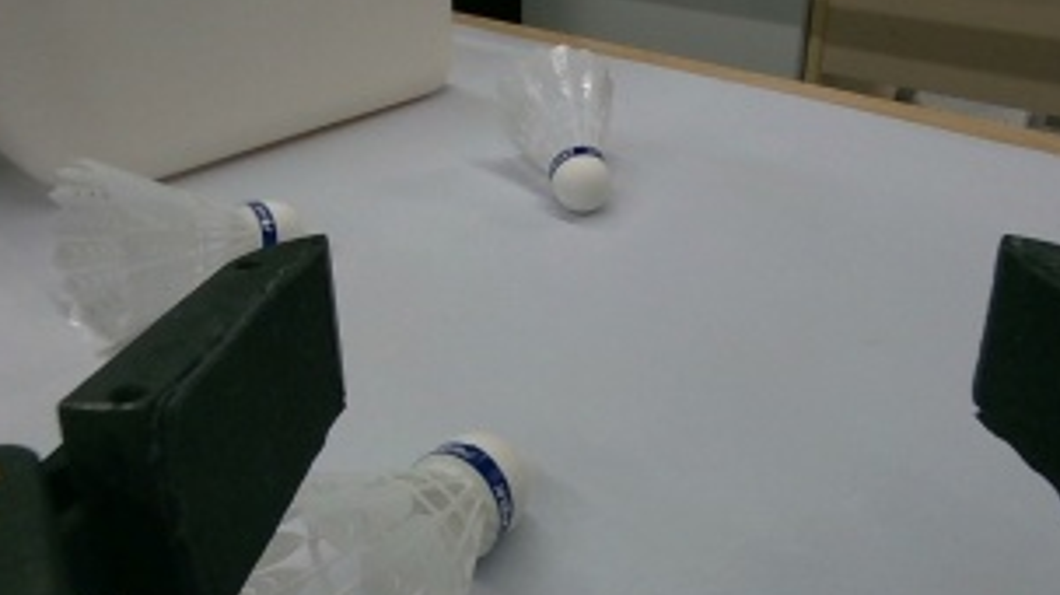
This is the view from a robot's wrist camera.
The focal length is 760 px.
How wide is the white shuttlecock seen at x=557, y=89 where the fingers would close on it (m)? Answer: 0.047
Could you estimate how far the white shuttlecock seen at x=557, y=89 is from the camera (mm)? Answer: 353
